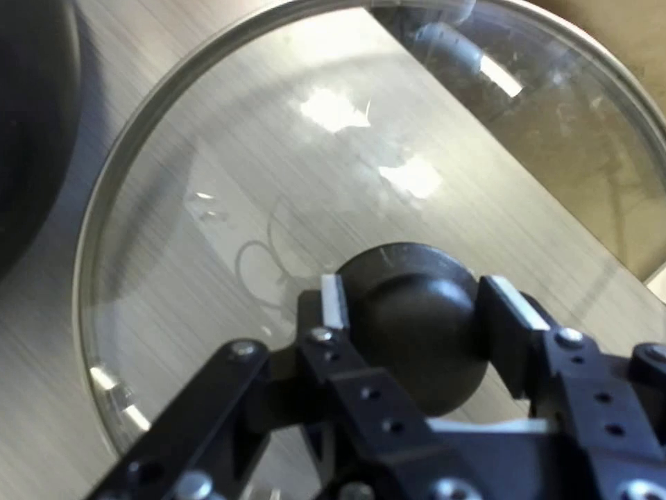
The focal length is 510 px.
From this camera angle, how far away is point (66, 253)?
0.725 feet

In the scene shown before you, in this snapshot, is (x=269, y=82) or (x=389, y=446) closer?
(x=389, y=446)

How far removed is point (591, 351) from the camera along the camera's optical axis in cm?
12.3

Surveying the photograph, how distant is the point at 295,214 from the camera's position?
215 mm

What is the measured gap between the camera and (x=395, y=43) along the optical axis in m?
0.212

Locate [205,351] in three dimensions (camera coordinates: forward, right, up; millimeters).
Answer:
(218, -55, -44)

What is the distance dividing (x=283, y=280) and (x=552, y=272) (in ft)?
0.370

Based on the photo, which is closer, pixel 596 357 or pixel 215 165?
pixel 596 357

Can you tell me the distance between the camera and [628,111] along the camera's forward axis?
0.190 metres

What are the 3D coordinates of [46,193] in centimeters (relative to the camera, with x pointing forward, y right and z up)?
(19.1, -11.0, 2.2)

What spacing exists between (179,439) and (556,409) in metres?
0.075

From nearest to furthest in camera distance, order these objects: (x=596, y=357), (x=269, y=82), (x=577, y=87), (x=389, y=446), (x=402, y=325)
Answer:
(x=389, y=446)
(x=596, y=357)
(x=402, y=325)
(x=577, y=87)
(x=269, y=82)

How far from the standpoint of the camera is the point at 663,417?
0.118 meters

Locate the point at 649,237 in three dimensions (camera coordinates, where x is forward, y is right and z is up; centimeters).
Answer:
(20.6, 12.5, 0.5)

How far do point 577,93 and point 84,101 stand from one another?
0.202m

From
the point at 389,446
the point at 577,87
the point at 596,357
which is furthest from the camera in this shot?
the point at 577,87

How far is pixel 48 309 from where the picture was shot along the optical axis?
22.1 cm

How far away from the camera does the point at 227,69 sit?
0.210 m

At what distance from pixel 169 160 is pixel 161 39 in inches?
2.11

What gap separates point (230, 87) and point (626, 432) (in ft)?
0.601

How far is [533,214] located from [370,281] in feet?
0.320

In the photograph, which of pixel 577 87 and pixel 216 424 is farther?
pixel 577 87

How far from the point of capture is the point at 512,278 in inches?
8.49
